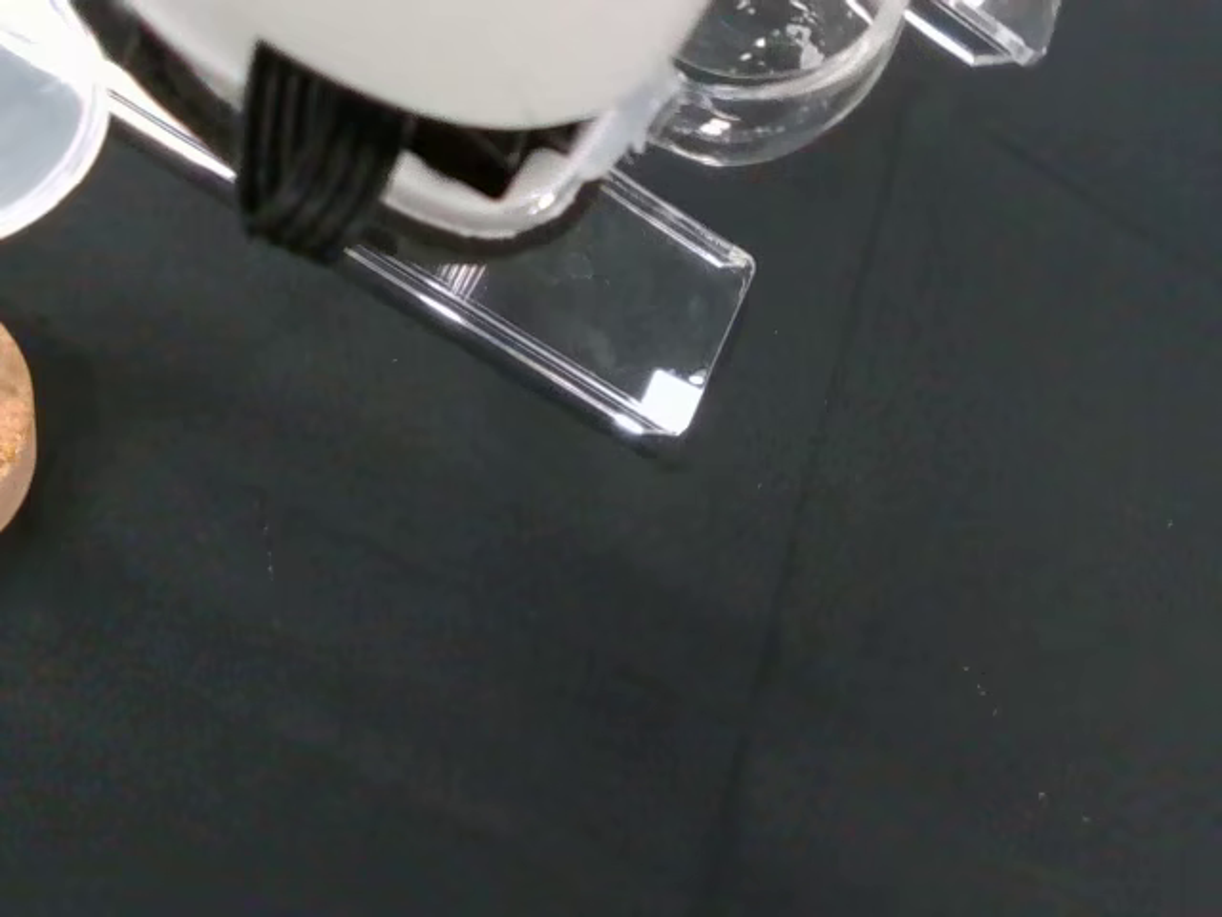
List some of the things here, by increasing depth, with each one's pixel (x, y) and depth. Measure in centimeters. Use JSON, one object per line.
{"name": "cork lid", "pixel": [18, 428], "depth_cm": 30.8}
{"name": "clear plastic tray", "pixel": [629, 314], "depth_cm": 43.5}

